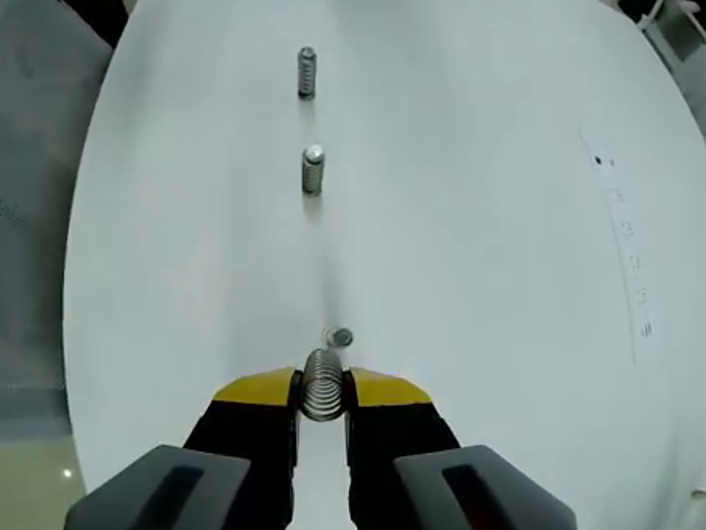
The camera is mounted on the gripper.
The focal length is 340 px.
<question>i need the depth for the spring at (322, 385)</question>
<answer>115 mm</answer>
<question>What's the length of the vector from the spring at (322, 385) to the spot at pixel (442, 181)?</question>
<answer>223 mm</answer>
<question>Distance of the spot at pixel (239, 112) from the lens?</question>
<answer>272 mm</answer>
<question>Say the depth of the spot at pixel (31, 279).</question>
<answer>212 mm</answer>
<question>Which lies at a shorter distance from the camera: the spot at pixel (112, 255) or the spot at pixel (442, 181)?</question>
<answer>the spot at pixel (112, 255)</answer>
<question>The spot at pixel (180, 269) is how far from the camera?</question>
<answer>236 mm</answer>
